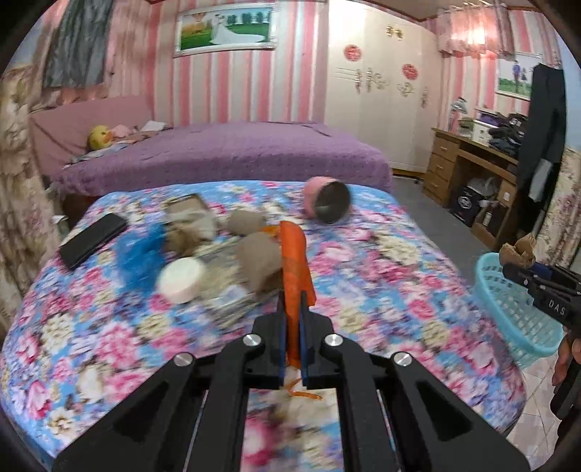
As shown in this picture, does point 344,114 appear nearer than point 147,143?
No

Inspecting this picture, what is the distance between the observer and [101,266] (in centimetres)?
24.4

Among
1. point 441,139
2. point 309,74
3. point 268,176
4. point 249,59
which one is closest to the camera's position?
point 268,176

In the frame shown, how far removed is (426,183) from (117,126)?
3231mm

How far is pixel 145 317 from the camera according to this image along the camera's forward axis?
0.634 feet

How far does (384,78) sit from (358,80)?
1.085 ft

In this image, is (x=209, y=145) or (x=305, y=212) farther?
(x=209, y=145)

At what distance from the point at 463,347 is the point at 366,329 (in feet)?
0.405

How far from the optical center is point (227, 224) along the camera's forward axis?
0.327 m

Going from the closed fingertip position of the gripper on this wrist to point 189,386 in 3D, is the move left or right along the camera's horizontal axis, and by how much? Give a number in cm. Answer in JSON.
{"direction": "left", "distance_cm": 3.2}

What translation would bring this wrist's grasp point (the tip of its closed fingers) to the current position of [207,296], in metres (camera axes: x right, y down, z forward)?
(-0.090, 0.028, 0.095)

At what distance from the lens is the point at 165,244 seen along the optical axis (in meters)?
0.261

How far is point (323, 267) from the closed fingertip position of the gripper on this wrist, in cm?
15.8

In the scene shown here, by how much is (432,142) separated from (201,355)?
319.5 centimetres

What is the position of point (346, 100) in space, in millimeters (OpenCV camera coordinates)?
(592, -1474, 2019)

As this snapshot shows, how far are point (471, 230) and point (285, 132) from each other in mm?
1733

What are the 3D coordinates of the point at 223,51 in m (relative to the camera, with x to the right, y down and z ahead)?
(-0.844, -2.355, 1.984)

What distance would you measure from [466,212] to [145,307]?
2.216m

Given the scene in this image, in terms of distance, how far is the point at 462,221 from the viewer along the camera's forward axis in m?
1.596

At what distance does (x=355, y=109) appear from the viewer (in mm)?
2080

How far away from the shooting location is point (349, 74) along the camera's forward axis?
6.073 ft

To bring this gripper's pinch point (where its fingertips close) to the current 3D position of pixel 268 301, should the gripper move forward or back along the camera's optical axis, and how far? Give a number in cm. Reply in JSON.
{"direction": "forward", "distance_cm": 10.0}

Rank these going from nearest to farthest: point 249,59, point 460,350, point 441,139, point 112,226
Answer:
point 460,350 → point 112,226 → point 441,139 → point 249,59

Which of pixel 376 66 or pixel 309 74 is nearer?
pixel 376 66

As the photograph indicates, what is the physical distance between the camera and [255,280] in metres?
0.222

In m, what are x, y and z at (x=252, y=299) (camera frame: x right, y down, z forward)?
(-0.041, 0.064, 0.227)

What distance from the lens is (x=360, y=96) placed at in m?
1.998
